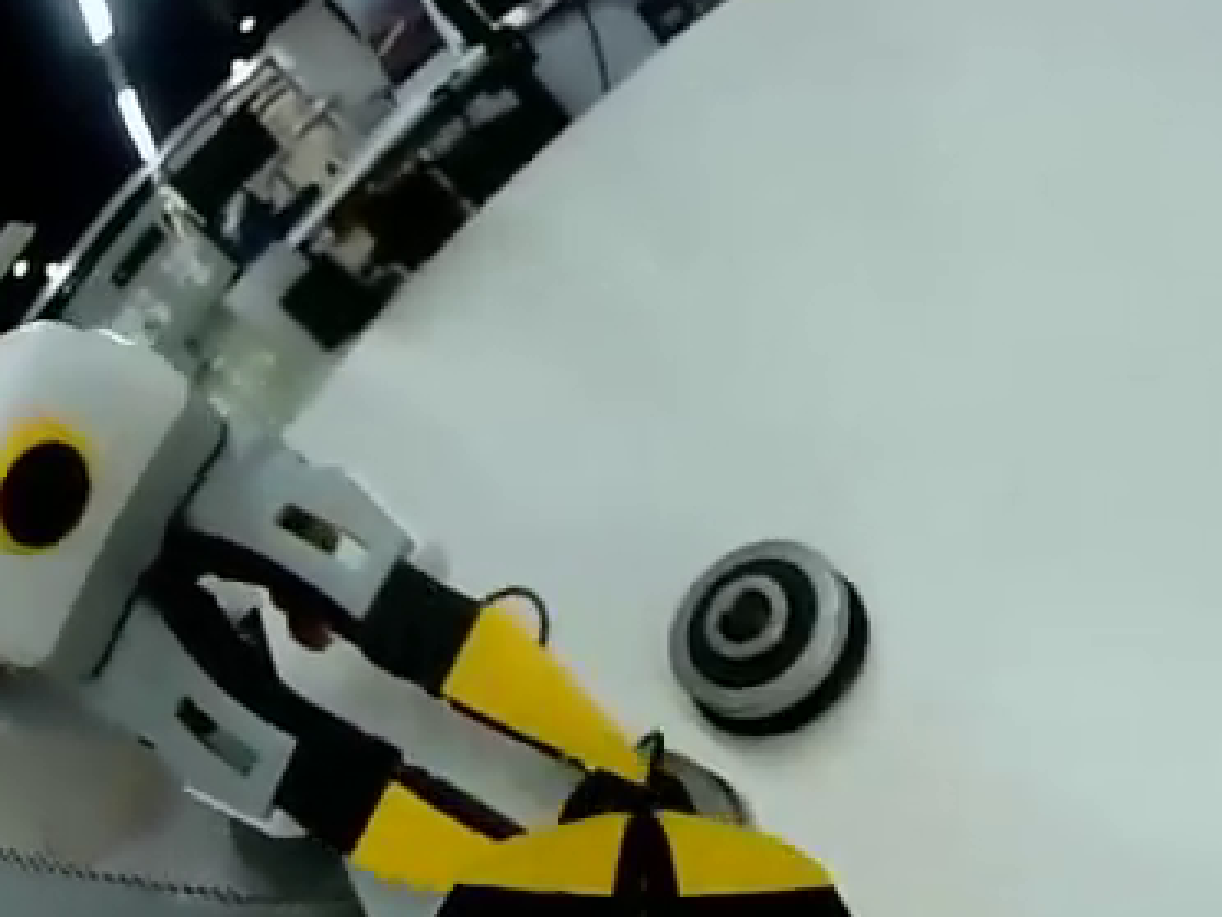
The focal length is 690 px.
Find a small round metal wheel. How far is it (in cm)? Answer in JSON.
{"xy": [773, 629], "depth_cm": 13.8}
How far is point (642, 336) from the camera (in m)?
0.28
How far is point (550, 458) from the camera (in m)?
0.26
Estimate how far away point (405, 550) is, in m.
0.14
